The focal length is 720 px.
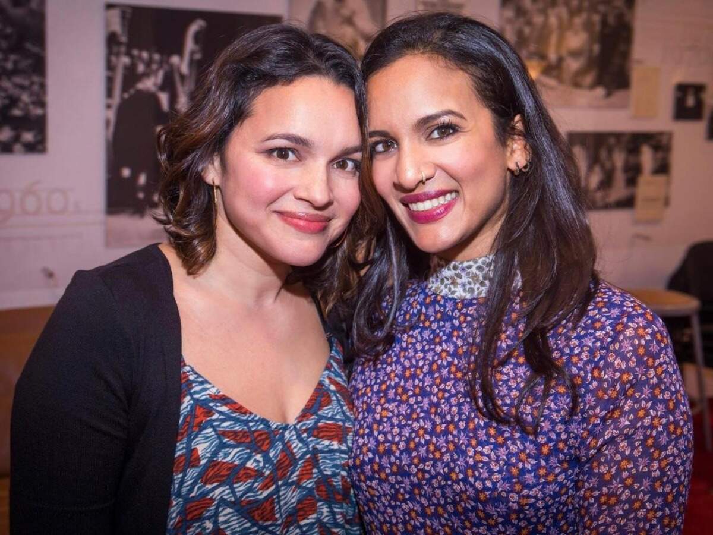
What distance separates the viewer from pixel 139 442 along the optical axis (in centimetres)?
146

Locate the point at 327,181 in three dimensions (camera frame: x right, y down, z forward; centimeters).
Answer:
(-6, -19, 160)

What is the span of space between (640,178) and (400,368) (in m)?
3.65

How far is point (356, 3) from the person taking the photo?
3.57 metres

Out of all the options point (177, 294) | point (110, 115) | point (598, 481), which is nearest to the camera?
point (598, 481)

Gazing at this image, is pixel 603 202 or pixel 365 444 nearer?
pixel 365 444

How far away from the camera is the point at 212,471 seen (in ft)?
4.92

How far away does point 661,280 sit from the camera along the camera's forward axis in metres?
4.99

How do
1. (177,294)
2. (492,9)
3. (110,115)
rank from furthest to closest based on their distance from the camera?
(492,9) > (110,115) > (177,294)

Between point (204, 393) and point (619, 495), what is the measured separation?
855mm

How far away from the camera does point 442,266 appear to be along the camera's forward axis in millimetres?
1777

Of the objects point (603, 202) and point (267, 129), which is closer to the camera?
point (267, 129)

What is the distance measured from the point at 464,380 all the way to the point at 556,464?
0.27 metres

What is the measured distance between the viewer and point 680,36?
4805 millimetres

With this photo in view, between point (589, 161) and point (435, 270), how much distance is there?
3.11 metres

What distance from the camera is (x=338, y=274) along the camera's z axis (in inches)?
76.8

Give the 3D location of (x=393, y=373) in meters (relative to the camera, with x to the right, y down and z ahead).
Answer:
(0.09, 0.25, 1.71)

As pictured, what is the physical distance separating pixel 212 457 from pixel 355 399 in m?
0.40

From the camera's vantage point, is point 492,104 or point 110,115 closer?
point 492,104

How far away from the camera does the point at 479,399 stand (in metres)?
1.52

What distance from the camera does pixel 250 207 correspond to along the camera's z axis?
5.22 ft

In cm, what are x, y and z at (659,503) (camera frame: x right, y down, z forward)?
(56, 44, 133)

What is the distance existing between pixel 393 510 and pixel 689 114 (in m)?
4.28
